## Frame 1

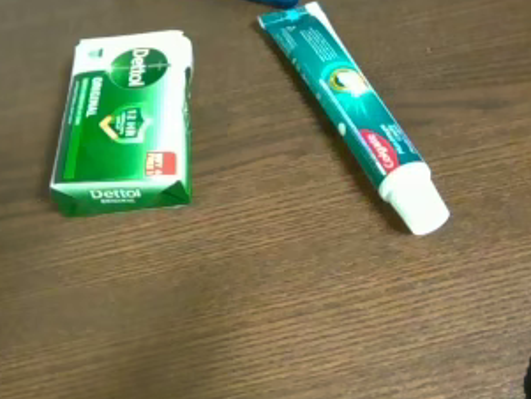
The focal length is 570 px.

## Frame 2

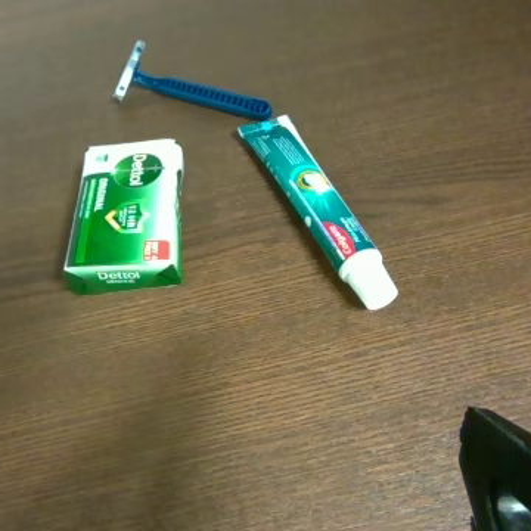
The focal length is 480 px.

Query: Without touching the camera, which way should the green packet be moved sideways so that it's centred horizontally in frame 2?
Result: right
